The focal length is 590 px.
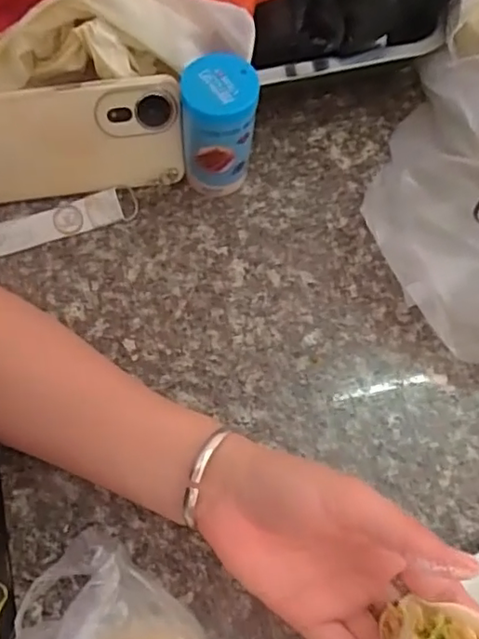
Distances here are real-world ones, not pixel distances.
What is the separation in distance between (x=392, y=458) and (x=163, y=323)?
0.571ft

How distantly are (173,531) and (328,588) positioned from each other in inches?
4.31

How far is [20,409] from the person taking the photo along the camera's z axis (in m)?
0.300

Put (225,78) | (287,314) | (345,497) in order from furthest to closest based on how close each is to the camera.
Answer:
(287,314), (225,78), (345,497)

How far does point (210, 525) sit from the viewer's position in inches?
11.09

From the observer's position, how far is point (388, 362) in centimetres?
40.5

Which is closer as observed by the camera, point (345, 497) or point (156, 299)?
point (345, 497)

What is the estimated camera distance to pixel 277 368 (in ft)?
1.301

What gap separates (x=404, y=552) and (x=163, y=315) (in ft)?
0.734

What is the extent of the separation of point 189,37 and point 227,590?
354 millimetres

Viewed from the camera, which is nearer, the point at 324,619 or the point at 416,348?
the point at 324,619

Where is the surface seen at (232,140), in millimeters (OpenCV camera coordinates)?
(-6, -117, 393)

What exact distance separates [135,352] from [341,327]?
0.143 meters

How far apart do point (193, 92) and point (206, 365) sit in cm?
17.6

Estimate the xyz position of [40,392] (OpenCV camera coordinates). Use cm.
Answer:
(-10.6, 3.9, 30.1)

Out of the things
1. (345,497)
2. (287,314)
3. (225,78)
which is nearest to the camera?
(345,497)

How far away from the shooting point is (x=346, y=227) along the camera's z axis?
443 millimetres

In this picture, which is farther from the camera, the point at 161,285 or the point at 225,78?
the point at 161,285

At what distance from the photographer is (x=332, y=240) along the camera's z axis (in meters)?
0.438

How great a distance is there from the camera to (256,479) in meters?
0.272

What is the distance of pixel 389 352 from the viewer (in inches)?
16.01

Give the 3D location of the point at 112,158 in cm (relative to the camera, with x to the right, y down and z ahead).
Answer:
(-9.2, -11.5, 42.0)

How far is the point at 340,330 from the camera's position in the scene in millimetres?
411
